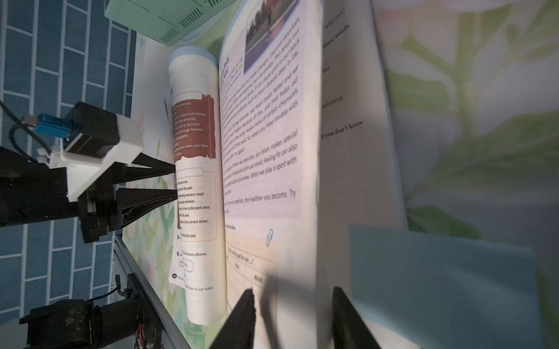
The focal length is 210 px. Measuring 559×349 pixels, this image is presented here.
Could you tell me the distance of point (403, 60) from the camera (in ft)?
0.395

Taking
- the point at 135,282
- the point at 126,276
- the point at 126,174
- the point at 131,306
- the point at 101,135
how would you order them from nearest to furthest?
1. the point at 101,135
2. the point at 126,174
3. the point at 131,306
4. the point at 135,282
5. the point at 126,276

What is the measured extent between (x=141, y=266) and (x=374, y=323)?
0.491 metres

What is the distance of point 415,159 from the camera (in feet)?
0.376

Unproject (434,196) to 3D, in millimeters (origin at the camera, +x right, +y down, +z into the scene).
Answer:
(82, 11, 108)

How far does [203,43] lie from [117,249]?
592 mm

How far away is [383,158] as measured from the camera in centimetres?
12.6

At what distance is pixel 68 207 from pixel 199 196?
5.40 inches

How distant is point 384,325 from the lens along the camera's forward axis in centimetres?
12.2

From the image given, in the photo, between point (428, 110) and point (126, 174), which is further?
point (126, 174)

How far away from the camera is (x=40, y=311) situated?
1.049 feet

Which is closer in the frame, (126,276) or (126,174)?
(126,174)

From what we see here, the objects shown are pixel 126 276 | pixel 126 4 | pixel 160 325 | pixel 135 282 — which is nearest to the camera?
pixel 126 4

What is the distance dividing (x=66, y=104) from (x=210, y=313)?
61.8cm

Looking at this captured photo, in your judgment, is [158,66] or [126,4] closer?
[126,4]

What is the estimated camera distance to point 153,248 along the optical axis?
404 millimetres

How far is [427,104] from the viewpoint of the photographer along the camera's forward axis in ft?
0.366

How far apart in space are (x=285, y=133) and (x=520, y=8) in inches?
4.58

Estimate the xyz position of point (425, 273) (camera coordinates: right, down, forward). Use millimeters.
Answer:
(78, 49, 109)

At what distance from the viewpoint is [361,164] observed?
13.4cm

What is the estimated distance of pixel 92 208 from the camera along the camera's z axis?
8.79 inches

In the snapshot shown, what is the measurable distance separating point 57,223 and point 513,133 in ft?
2.621

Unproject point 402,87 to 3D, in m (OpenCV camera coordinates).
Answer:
(0.072, -0.048, 0.120)
